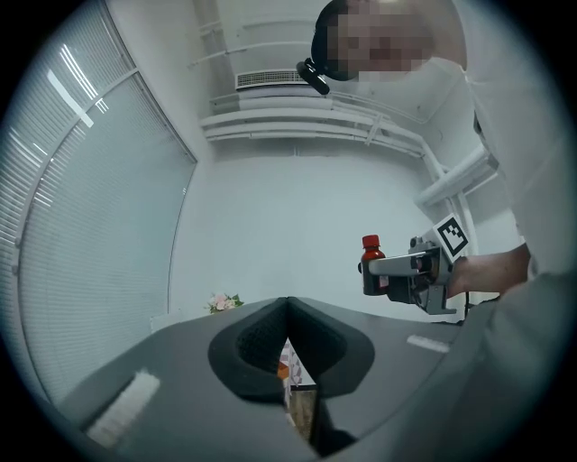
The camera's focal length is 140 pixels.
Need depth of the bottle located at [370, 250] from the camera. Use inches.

8.7 inches

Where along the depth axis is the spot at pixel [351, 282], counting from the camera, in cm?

109.7 centimeters

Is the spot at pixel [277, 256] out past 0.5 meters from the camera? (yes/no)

yes

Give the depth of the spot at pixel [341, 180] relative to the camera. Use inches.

55.9 inches

